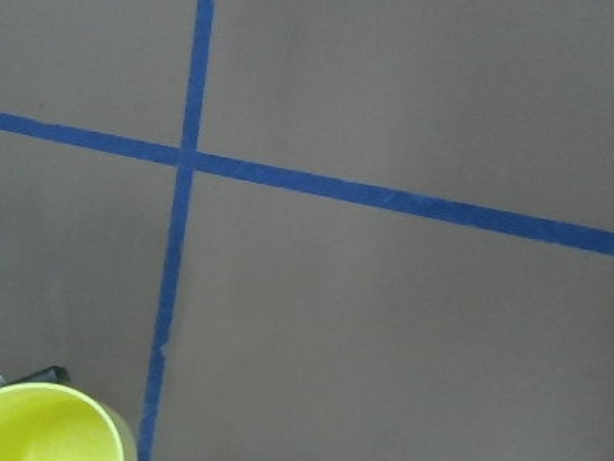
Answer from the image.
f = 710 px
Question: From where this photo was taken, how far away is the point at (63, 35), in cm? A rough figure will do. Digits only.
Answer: 39

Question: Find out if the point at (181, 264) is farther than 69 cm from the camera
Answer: nope

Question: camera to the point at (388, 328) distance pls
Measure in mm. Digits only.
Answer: 334

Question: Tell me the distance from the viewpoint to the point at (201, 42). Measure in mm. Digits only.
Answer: 358

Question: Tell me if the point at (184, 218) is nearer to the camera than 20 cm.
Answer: nope

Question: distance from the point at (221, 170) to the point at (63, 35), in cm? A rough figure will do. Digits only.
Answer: 12

